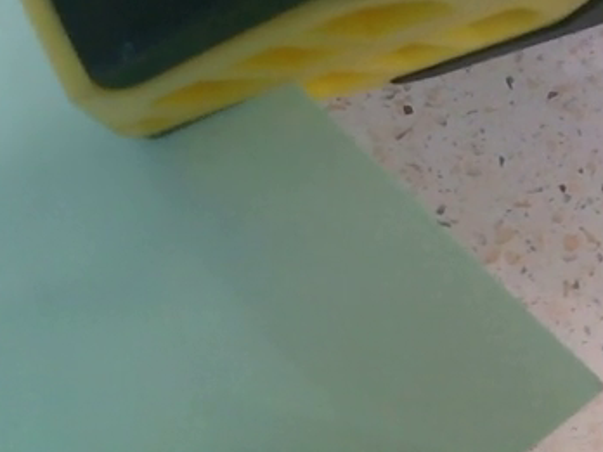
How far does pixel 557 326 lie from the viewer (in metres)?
0.128

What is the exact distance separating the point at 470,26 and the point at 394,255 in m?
0.070

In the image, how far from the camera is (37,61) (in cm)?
15.5

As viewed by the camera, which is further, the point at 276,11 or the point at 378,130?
the point at 378,130

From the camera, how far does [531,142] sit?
0.449 ft

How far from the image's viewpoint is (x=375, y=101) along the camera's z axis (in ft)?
0.469

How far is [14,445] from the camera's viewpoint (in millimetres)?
135

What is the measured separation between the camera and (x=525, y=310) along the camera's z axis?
0.128 meters

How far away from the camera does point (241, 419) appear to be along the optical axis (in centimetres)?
12.8

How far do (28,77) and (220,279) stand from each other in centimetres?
6.4

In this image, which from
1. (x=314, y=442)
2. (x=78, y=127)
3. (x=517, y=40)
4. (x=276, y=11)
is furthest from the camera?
(x=78, y=127)

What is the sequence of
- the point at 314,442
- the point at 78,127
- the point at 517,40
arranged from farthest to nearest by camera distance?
the point at 78,127 > the point at 314,442 > the point at 517,40

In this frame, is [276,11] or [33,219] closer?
[276,11]

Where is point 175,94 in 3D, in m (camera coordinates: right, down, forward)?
(-0.012, -0.013, 0.069)

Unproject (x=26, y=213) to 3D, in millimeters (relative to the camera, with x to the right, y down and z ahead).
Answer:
(-57, -2, 145)

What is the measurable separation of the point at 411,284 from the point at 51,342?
73mm

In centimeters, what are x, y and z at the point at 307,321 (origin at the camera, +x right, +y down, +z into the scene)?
(0.1, 1.9, 13.1)

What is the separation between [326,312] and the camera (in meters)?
0.131

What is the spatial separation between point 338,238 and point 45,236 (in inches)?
2.38

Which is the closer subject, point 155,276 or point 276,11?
point 276,11

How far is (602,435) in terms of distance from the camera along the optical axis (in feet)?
0.405

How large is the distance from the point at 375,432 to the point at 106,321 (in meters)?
0.057
